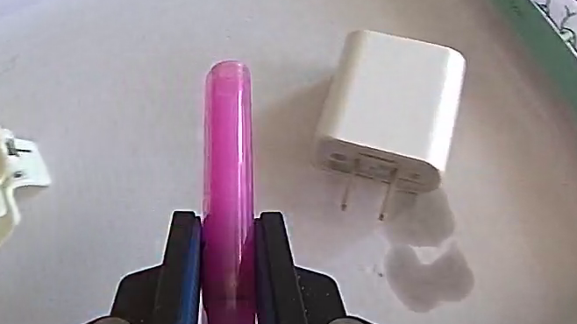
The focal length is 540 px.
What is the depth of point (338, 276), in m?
0.160
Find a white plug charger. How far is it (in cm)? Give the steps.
Location: (393, 98)
Opposite edges: (373, 179), (408, 39)
Size in pixels = sqrt((408 - 373)^2 + (179 - 39)^2) = 144 px
Actual size: about 4.6 cm
Depth = focal length * actual size / size in pixels = 540 * 4.6 / 144 = 17.2 cm
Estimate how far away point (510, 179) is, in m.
0.162
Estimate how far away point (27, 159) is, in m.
0.197
